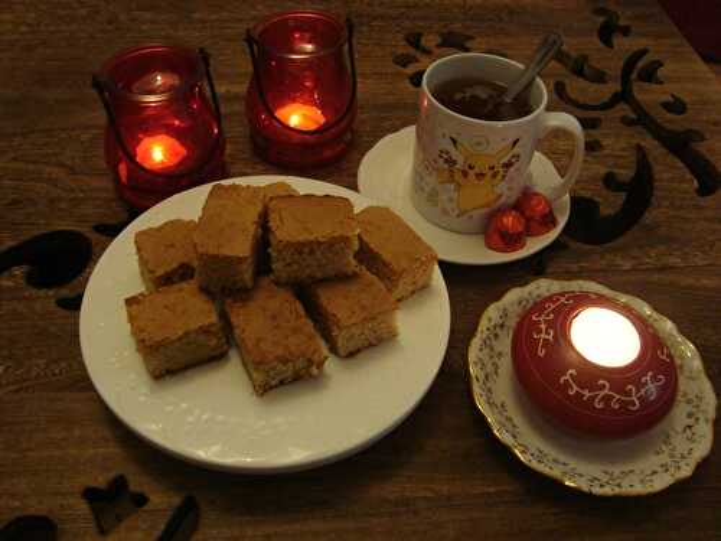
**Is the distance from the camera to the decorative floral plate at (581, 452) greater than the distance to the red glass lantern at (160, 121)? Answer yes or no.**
No.

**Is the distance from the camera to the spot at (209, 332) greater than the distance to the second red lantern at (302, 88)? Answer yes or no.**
No.

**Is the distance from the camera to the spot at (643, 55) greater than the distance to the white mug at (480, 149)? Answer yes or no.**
Yes.

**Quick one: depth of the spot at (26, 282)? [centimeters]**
55.4 cm.

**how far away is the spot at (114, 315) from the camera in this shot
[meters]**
0.509 m.

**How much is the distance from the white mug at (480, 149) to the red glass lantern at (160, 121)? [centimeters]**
20.1 cm.

